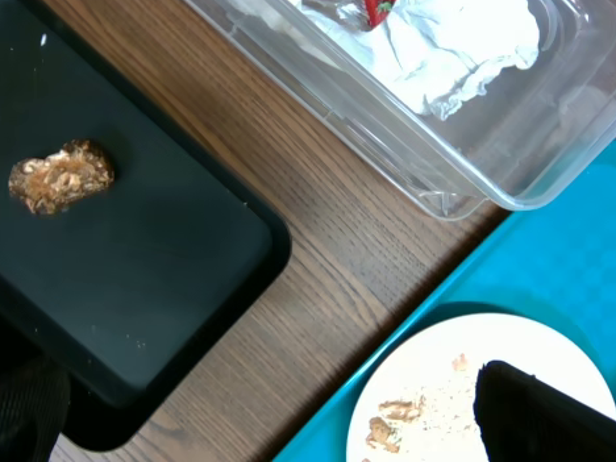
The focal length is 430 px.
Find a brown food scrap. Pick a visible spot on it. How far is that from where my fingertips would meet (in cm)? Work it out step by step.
Where the fingertips would meet: at (270, 377), depth ≈ 9.5 cm
Brown food scrap: at (54, 180), depth ≈ 27.2 cm
Ahead = object depth − fingertip depth = 27.2 − 9.5 = 17.7 cm
Right of the fingertips ≈ -14.0 cm
Down from the fingertips ≈ -6.3 cm
Total distance = √(ahead² + right² + down²) = √(17.7² + (-14.0)² + (-6.3)²) = 23.4 cm
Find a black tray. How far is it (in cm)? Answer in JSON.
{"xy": [112, 284], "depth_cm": 29.6}
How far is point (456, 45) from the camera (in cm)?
28.2
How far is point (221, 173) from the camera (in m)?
0.30
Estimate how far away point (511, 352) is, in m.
0.30
